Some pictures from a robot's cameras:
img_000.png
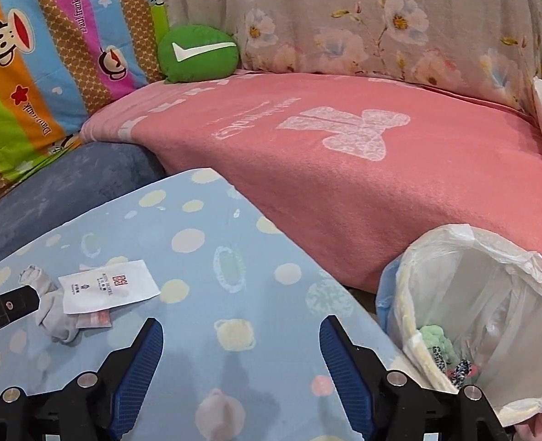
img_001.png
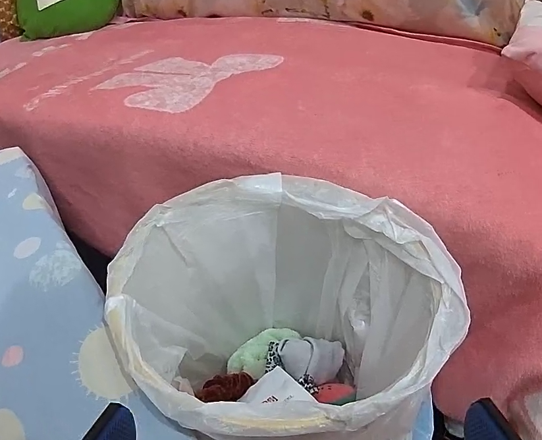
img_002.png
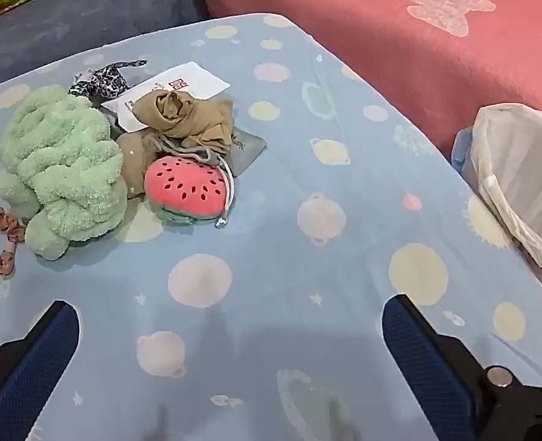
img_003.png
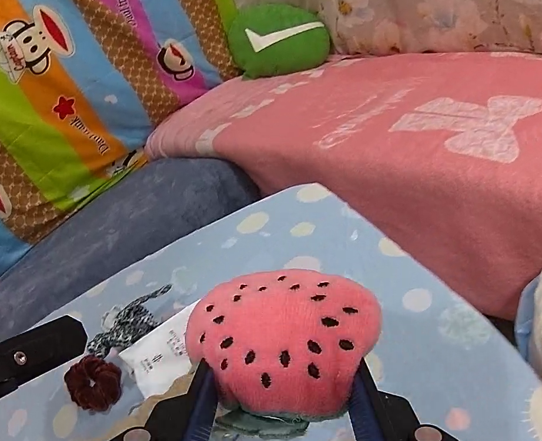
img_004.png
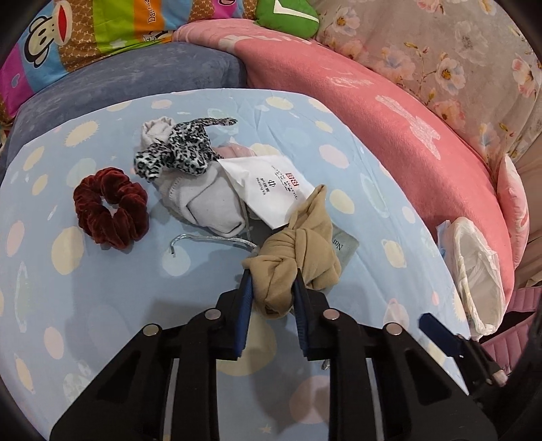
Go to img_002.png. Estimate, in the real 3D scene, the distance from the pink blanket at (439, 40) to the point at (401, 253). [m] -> 0.352 m
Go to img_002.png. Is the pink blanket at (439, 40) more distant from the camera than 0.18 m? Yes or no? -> Yes
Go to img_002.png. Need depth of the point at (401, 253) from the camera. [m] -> 0.290 m
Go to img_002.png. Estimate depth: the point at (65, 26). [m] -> 0.604 m
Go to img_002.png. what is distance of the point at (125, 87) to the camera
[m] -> 0.347 m
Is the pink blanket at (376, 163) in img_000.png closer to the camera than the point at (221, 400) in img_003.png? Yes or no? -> No
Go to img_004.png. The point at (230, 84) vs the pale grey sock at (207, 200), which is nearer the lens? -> The pale grey sock at (207, 200)
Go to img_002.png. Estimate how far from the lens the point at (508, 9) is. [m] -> 0.554 m
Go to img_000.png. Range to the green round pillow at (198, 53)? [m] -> 1.035 m
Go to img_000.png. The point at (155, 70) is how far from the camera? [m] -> 1.056 m
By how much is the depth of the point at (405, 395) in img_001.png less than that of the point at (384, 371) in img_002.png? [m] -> 0.038 m
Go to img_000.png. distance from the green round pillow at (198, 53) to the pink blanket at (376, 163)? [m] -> 1.005 m
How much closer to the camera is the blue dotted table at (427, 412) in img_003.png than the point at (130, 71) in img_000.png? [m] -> 0.714 m
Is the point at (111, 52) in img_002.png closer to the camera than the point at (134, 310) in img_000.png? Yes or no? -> No
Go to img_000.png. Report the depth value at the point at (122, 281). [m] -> 0.285 m
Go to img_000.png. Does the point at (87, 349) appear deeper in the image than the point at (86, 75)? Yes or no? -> No
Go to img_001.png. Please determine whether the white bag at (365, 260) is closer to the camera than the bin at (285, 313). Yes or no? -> Yes
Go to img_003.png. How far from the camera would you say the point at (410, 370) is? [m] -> 0.260 m
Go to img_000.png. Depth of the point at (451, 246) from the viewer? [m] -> 0.308 m
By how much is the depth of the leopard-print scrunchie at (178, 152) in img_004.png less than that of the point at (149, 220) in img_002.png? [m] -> 0.183 m
